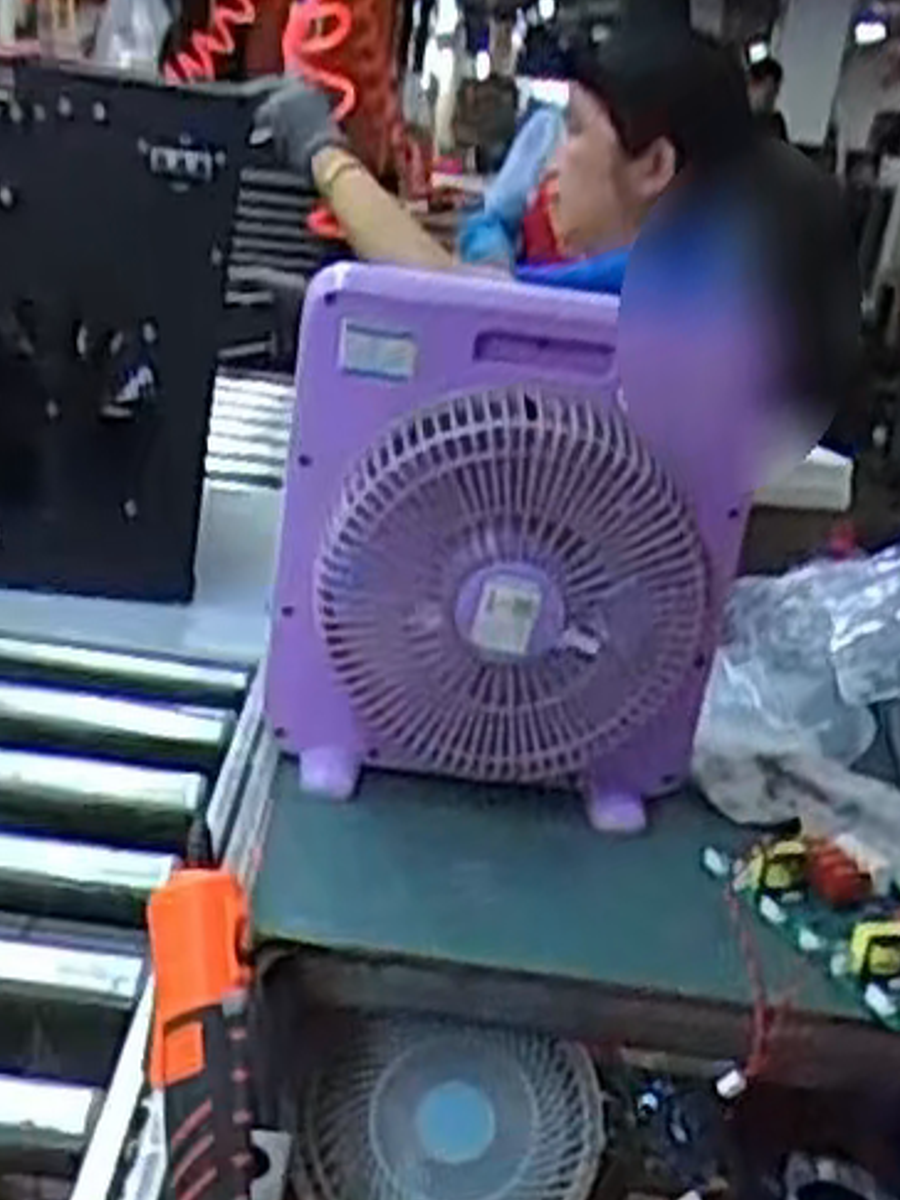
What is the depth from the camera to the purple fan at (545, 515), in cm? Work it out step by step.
Edges: (545, 288), (481, 784)
True size across the view: about 34.7 cm
Size in pixels = sqrt((545 - 481)^2 + (784 - 288)^2) = 500 px
Focal length: about 1700 px
Distance = focal length * true size / size in pixels = 1700 * 34.7 / 500 = 118.0 cm
